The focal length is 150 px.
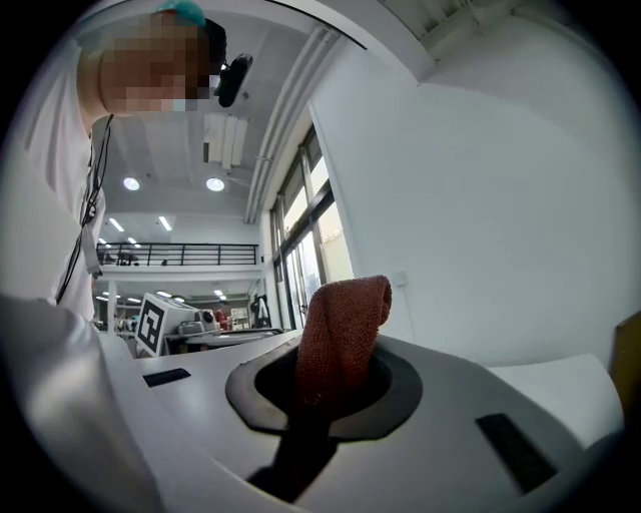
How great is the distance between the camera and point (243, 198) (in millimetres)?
5110

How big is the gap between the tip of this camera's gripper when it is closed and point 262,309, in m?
3.95

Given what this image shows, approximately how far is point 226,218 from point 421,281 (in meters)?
6.04

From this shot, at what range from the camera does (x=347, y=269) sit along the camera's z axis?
176.1 cm

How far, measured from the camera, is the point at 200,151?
2.83 m

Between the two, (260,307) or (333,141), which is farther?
(260,307)

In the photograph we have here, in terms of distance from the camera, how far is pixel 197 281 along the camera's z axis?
3797 mm

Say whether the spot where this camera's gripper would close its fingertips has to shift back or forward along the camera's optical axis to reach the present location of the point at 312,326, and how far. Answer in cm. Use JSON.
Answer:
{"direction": "back", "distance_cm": 2.9}

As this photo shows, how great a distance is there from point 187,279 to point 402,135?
5.75 meters

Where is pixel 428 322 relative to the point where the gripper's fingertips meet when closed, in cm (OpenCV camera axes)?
(56.4, 31.0, 57.4)

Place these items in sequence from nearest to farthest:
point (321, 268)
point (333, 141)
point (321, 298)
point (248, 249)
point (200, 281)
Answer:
point (321, 298)
point (333, 141)
point (321, 268)
point (200, 281)
point (248, 249)

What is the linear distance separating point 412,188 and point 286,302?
312.5 centimetres

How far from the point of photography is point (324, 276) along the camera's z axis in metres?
2.08

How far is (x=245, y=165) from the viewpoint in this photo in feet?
12.28

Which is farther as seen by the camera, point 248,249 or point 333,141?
point 248,249

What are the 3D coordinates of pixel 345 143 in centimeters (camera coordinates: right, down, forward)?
(20.1, -108.8, 128.1)

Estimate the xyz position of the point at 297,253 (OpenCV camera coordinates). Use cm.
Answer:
(-51.2, -1.4, 288.6)

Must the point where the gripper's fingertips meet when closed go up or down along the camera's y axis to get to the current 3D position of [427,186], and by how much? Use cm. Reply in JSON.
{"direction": "up", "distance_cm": 42.2}

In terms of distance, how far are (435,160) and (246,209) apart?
5.52 metres

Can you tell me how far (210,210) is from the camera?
179.60 inches

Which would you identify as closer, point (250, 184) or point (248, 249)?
point (250, 184)

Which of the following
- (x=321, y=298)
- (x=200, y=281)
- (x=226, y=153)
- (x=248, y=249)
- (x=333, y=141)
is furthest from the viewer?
(x=248, y=249)

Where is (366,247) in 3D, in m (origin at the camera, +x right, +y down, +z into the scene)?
(0.306, -0.049, 1.089)

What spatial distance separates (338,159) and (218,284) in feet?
16.65

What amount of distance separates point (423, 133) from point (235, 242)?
550.5 cm

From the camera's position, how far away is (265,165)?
3489mm

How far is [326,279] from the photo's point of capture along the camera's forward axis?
2.06 m
